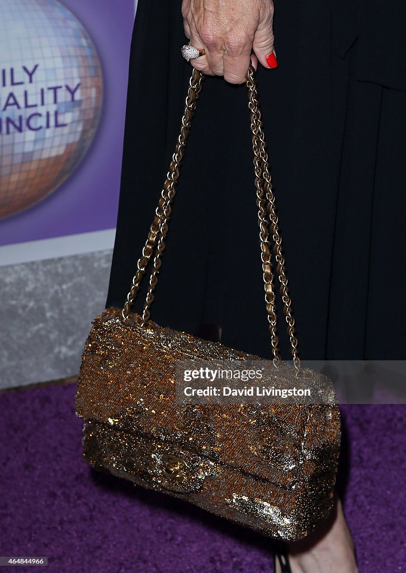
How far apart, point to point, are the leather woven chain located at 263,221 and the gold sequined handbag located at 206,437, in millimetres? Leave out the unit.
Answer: 215
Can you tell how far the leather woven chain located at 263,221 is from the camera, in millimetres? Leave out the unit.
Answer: 1039
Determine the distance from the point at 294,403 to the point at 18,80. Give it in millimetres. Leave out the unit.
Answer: 601
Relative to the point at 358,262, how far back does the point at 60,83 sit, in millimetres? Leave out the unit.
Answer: 263
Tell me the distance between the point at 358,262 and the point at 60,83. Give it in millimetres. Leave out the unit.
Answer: 494
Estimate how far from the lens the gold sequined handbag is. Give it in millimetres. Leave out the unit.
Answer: 1022
